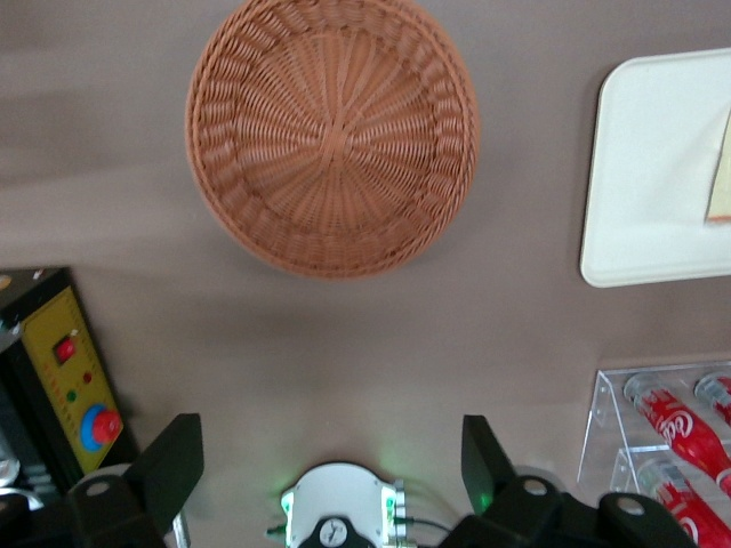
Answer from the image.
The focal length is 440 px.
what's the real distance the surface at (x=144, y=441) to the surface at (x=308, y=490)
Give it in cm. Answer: Roughly 26.4cm.
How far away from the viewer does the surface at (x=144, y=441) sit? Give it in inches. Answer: Roughly 26.7in.
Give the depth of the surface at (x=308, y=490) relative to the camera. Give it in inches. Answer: Roughly 26.4in.
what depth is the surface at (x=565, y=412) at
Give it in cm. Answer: Roughly 67.3cm.
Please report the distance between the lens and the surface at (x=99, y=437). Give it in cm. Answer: Roughly 57.4cm.
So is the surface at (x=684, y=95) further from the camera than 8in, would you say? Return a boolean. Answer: True
